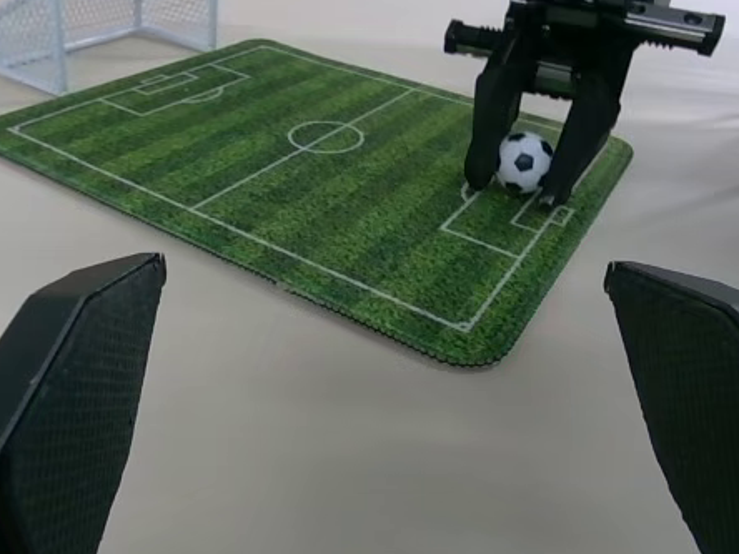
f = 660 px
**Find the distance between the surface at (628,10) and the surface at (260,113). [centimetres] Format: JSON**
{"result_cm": 16.0}

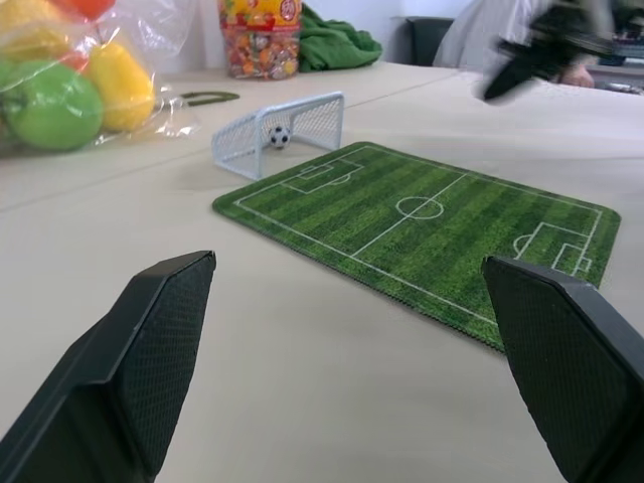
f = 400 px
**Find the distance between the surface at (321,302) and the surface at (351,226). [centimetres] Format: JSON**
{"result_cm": 7.5}

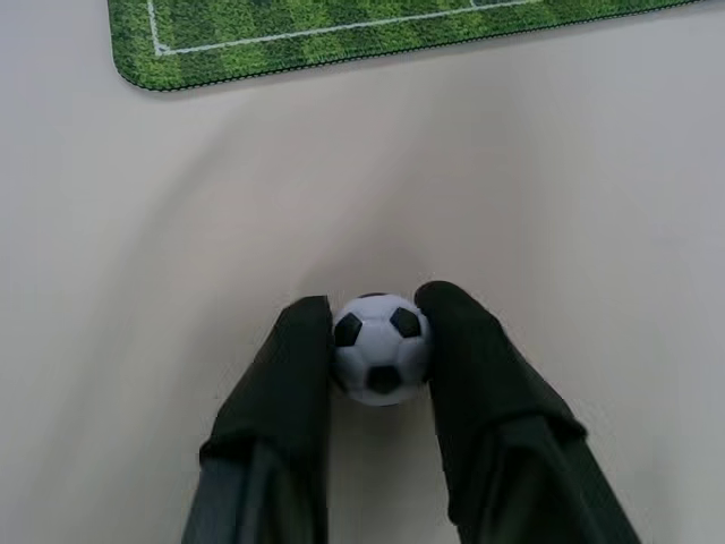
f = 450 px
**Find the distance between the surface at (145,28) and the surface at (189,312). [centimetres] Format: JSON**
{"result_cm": 9.6}

